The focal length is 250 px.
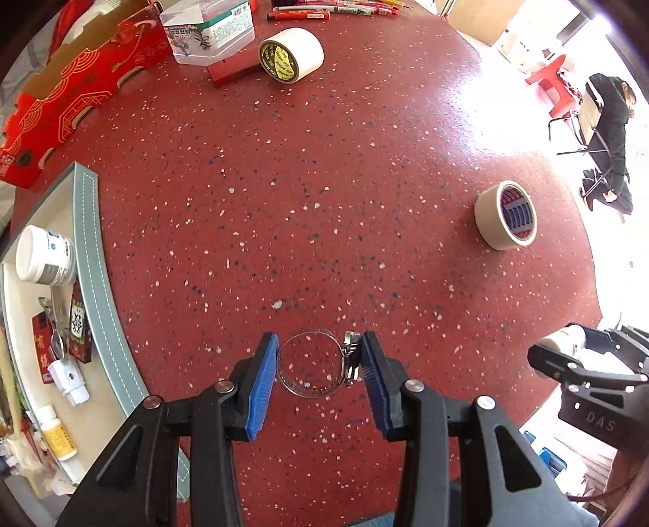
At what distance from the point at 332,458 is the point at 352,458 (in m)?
0.015

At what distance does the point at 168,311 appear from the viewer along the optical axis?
0.150 metres

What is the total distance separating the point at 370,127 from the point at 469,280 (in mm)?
142

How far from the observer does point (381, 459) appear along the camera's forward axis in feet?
0.494

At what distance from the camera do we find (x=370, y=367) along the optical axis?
0.095 metres

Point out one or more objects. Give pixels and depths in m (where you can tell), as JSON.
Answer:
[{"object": "white tape roll", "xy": [291, 55]}, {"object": "clear plastic box", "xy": [207, 30]}, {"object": "red box", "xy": [77, 93]}, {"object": "grey tray", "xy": [95, 259]}, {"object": "metal hose clamp", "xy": [314, 367], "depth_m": 0.154}, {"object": "white jar", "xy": [44, 255]}]

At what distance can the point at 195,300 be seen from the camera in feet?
0.500

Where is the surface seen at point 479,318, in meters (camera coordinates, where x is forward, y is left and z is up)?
(0.163, -0.126, -0.033)

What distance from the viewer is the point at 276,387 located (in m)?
0.152

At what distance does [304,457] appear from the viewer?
14.8cm

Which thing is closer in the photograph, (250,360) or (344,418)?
(250,360)

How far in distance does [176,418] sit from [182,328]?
0.327 feet

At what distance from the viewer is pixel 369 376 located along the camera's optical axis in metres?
0.094

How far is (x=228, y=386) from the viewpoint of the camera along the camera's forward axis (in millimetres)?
75

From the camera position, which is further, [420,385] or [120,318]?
[120,318]

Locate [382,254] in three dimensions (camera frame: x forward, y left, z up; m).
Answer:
(0.162, -0.043, 0.014)

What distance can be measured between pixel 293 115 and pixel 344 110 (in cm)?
4.2

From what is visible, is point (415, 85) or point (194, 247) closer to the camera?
point (194, 247)
